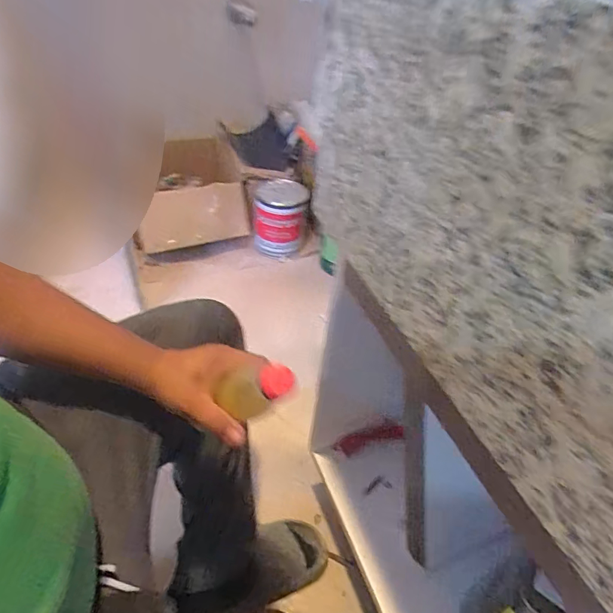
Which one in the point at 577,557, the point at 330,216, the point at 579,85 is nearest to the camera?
the point at 579,85

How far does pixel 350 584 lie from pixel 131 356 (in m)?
0.648

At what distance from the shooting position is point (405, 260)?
32.4 centimetres

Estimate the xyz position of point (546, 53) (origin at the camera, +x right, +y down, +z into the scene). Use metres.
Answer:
(0.104, -0.109, 0.192)

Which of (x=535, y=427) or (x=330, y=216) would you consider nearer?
(x=535, y=427)

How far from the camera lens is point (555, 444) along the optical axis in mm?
230

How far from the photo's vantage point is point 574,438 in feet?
0.715

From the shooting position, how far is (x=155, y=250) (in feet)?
4.727

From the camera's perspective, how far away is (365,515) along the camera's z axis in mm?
757

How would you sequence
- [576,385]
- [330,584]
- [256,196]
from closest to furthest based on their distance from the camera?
[576,385] → [330,584] → [256,196]

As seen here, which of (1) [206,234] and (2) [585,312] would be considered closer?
(2) [585,312]

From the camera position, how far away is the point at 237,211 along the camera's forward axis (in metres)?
1.496

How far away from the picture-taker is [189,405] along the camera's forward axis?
439 mm

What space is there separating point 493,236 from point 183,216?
4.469ft

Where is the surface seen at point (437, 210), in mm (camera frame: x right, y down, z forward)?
(82, -60, 277)

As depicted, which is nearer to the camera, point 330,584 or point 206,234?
point 330,584

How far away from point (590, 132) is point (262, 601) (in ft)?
2.534

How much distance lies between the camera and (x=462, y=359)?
287 mm

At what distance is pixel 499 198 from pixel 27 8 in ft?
5.392

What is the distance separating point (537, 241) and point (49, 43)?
170.4 cm

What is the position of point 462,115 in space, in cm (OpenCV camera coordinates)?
(8.4, -10.3, 24.0)

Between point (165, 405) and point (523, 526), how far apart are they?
21.68 inches

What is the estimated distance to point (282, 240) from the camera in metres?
1.507
